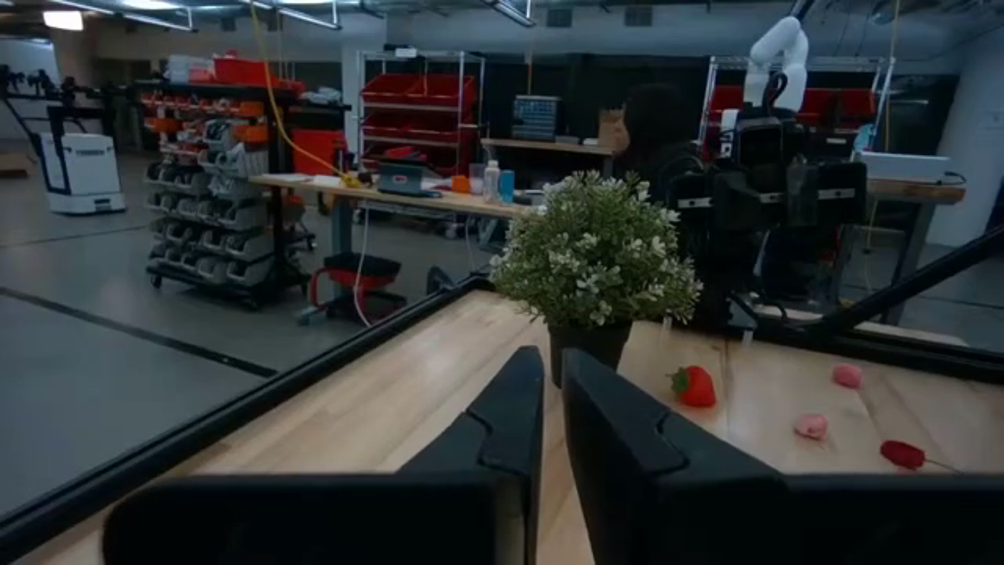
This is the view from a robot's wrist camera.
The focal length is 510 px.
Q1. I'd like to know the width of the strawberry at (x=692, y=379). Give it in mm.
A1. 39 millimeters

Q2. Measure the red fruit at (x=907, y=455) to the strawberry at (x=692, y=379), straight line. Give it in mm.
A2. 188 millimeters

